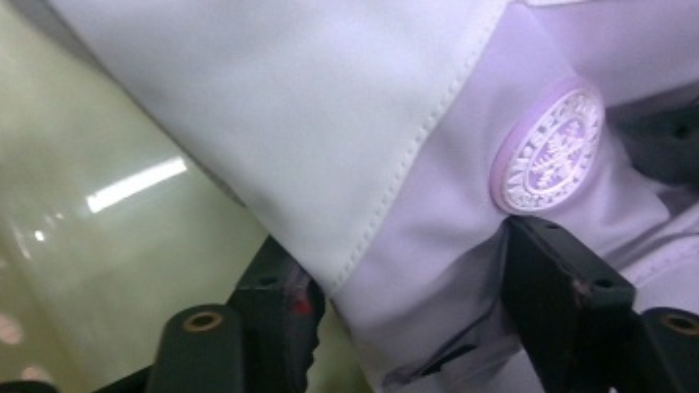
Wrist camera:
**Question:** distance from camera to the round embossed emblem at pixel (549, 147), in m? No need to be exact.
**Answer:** 0.08m

